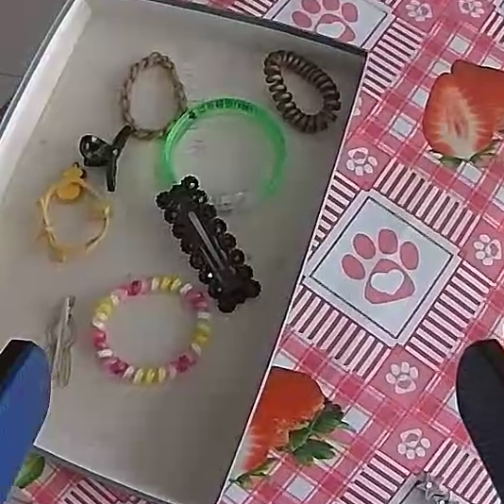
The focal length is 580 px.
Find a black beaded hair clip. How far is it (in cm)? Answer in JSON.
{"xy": [200, 233], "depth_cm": 35.3}
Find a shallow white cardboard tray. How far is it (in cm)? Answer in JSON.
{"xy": [163, 442], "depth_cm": 32.9}
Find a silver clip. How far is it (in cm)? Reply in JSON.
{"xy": [436, 493], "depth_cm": 31.0}
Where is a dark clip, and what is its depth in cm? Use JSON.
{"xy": [101, 157], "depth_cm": 37.5}
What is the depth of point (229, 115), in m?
0.390
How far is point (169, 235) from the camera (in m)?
0.370
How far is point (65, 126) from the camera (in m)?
0.400
